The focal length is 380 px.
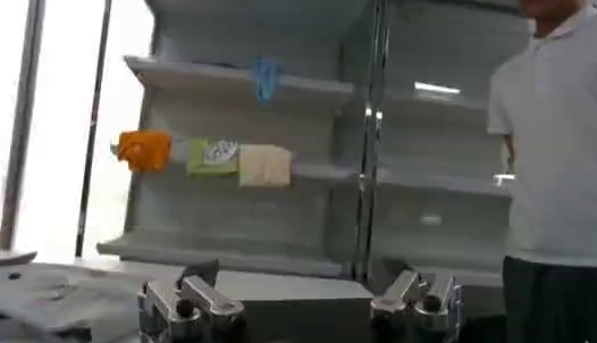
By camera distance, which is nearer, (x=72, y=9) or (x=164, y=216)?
(x=164, y=216)

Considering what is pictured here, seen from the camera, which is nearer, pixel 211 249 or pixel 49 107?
pixel 211 249

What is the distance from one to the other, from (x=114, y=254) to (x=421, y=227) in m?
1.360

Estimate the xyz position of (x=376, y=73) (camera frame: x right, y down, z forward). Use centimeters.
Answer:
(27.4, -34.5, 135.2)

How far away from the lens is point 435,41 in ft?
5.371

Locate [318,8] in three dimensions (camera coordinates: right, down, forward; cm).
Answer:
(8.5, -70.7, 166.9)

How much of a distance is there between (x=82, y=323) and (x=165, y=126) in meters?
1.482

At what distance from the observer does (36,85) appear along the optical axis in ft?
6.325

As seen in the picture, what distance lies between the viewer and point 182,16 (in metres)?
1.827

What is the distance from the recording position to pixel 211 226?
1.730 metres

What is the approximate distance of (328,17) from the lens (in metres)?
1.714

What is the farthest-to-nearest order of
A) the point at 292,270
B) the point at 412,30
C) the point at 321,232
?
1. the point at 321,232
2. the point at 412,30
3. the point at 292,270

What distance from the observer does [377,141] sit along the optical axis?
135.1 cm

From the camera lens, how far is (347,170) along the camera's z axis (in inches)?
57.85

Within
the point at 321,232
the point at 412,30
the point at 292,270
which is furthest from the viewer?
the point at 321,232

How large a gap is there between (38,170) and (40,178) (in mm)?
43

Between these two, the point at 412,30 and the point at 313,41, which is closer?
the point at 412,30

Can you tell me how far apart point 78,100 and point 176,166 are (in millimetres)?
930

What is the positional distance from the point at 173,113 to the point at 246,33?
1.734ft

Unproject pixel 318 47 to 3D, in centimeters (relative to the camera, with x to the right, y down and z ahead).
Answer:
(9.6, -60.9, 188.1)

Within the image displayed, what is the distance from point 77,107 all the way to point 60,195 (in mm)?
467

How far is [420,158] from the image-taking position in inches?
71.48

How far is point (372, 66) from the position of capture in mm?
1348
